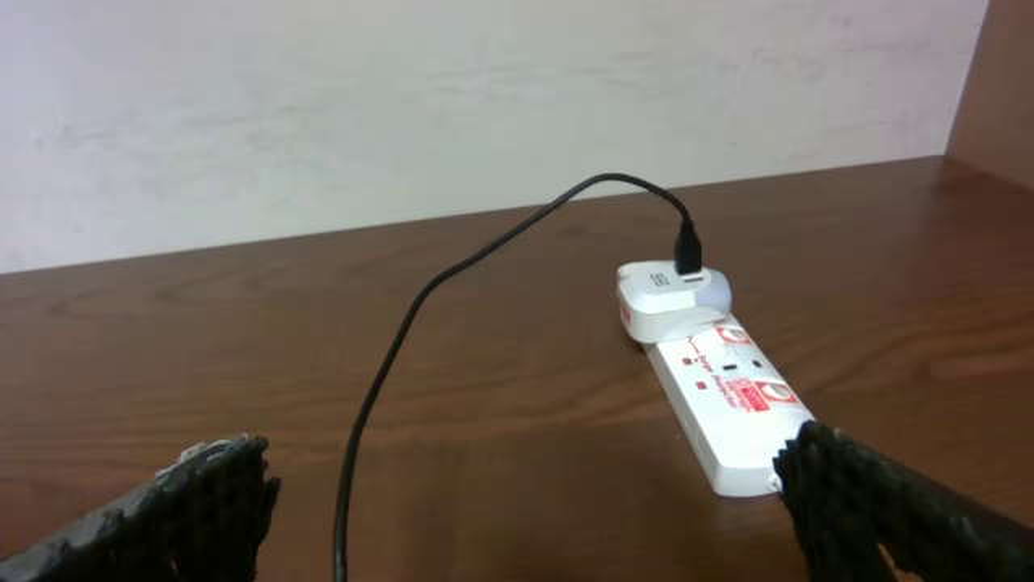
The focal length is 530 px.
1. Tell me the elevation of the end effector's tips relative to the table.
The drop is 166 mm.
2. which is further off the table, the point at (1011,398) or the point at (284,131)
It's the point at (284,131).
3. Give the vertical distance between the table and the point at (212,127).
It's 135 mm up.
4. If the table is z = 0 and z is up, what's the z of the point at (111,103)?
Its height is 171 mm.
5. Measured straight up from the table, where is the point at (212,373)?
Its height is 0 mm.
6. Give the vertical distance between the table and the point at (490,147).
It's 75 mm up.
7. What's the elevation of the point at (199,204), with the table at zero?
It's 56 mm up.
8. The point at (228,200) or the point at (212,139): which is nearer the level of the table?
The point at (228,200) is lower.
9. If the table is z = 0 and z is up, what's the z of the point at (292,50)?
Its height is 196 mm.
